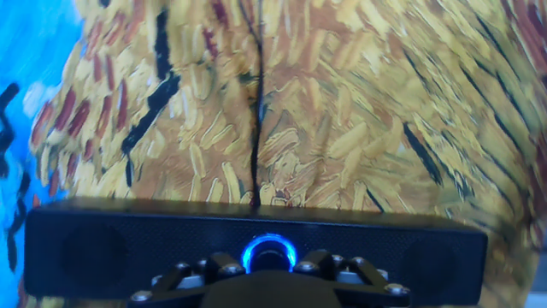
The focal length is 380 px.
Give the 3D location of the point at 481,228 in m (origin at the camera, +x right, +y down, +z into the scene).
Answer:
(0.176, 0.066, 0.331)

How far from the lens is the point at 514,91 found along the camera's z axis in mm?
329

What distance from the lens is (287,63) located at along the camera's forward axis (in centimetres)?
30.8

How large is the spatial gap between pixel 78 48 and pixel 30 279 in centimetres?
16.4

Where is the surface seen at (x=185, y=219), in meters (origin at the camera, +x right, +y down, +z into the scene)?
(-0.059, 0.045, 0.252)

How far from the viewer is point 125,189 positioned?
0.300m

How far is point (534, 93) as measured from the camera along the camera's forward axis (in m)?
0.331

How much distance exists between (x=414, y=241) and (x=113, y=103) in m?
0.243

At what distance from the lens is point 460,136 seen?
32.6 centimetres

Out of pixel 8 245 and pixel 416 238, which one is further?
pixel 8 245

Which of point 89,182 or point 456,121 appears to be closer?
point 89,182

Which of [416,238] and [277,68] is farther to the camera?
[277,68]

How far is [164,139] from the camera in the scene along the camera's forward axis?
299mm

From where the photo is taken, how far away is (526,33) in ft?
1.076

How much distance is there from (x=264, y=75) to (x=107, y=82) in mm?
120

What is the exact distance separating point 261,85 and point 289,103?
27 mm

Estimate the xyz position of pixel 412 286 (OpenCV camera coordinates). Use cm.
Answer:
(9.5, 9.5, 27.1)

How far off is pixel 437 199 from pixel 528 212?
8.5 cm

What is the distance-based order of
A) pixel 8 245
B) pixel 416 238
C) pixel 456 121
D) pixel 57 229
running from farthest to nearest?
pixel 456 121, pixel 8 245, pixel 416 238, pixel 57 229

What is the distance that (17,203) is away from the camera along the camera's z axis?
289mm

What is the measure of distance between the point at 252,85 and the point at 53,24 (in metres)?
0.153

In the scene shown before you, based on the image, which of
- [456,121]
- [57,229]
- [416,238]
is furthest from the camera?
[456,121]

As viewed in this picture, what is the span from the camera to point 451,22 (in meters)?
0.321
